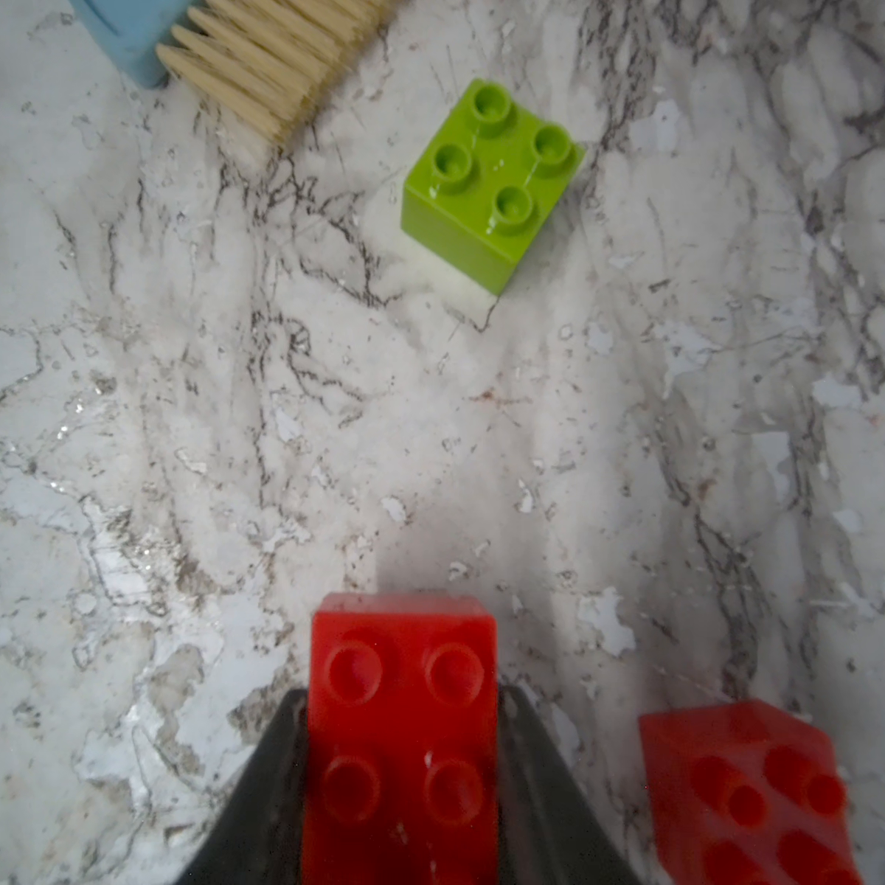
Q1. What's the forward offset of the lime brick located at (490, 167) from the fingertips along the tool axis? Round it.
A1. 7 cm

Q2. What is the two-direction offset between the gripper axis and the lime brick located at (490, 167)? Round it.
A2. right 2 cm; up 9 cm

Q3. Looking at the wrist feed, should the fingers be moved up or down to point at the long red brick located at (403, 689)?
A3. up

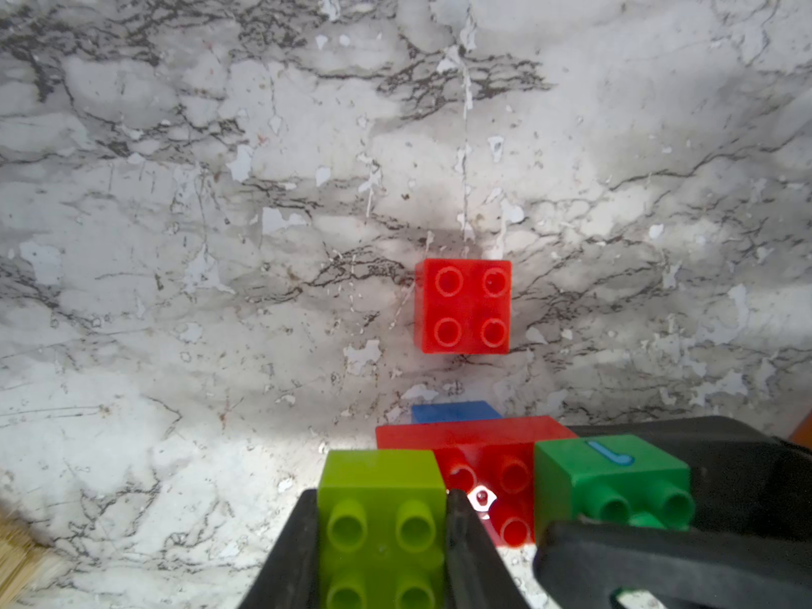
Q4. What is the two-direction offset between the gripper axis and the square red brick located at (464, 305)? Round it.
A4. right 3 cm; up 4 cm

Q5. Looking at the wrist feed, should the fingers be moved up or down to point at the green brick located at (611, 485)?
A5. up

